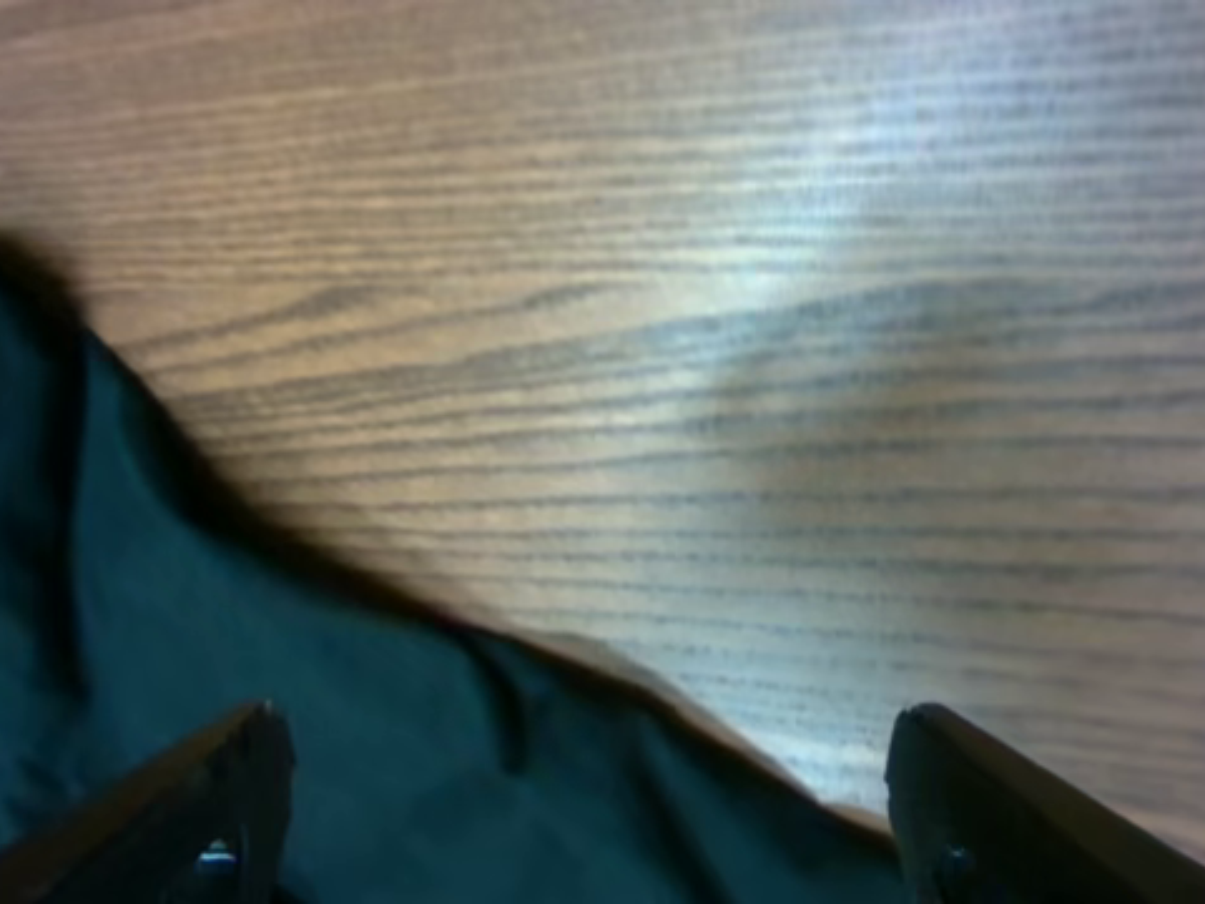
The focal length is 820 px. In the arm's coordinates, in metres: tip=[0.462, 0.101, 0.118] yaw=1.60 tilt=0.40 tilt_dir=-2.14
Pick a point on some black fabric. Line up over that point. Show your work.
Black fabric: pixel (51, 603)
Spot straight below the gripper: (749, 490)
Gap right in the image ≈ -0.243 m
Gap up in the image ≈ -0.061 m
Image right, in the arm's axes = (cos(yaw), sin(yaw)) = (cos(1.60), sin(1.60)) = (-0.029, 1.000)
Image up, in the arm's axes = (-sin(yaw), cos(yaw)) = (-1.000, -0.029)
Move = gap right × image right + gap up × image up = -0.243 × (-0.029, 1.000) + (-0.061) × (-1.000, -0.029) = (0.068, -0.241) m
Goal = tip + move = (0.462, 0.101) + (0.068, -0.241) = (0.530, -0.140) m
Distance to move = √(0.068² + (-0.241)²) = 0.250 m
Lined up already (within 0.02 m)? 0.250 ≥ 0.02, so no
